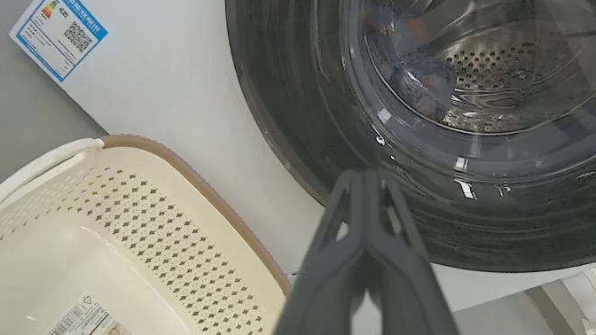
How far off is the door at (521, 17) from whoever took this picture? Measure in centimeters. approx. 34.3 cm
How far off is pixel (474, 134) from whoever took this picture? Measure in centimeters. approx. 41.8 cm
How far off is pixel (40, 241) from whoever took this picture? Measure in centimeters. approx. 47.2 cm
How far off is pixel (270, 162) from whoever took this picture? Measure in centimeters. approx. 48.7 cm
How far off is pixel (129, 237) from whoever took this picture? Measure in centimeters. approx. 51.6 cm
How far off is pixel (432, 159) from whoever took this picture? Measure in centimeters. approx. 42.8 cm
